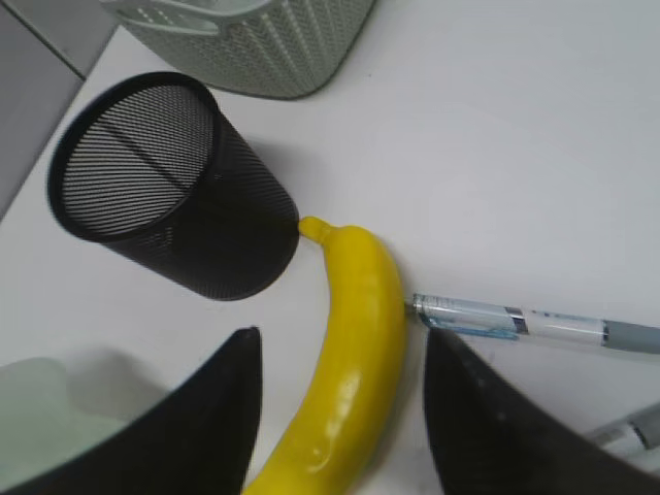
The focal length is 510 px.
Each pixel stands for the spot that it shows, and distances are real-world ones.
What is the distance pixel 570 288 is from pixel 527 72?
13.0cm

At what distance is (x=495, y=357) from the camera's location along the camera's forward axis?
0.790 ft

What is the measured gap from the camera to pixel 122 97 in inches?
9.96

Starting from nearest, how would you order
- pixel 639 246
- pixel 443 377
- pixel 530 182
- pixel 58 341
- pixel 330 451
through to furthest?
pixel 443 377
pixel 330 451
pixel 639 246
pixel 530 182
pixel 58 341

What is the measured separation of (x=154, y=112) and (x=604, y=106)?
9.36 inches

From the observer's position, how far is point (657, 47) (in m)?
0.28

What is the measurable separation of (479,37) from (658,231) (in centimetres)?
15.4

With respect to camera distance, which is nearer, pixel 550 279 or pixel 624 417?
pixel 624 417

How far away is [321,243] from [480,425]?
0.668 feet

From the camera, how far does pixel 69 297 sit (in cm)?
32.8

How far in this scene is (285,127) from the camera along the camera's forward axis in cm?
33.1

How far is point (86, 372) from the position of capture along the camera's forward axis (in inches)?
11.90

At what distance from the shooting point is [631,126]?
0.874ft

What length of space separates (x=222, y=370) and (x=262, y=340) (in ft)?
0.61

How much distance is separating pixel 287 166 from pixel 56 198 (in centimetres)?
13.4

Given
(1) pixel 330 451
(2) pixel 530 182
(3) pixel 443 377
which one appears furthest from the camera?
(2) pixel 530 182

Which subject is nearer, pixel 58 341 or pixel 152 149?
pixel 152 149

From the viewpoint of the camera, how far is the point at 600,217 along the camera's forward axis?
25.2 centimetres

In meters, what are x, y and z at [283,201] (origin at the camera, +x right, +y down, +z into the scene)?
(-0.027, -0.016, 0.287)

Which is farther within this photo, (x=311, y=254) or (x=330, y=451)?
(x=311, y=254)

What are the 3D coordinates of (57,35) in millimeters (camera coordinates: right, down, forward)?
(-200, -142, 375)

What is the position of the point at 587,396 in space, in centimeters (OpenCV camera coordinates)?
(11.2, 7.3, 22.4)

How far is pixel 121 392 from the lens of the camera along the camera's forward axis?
0.29m
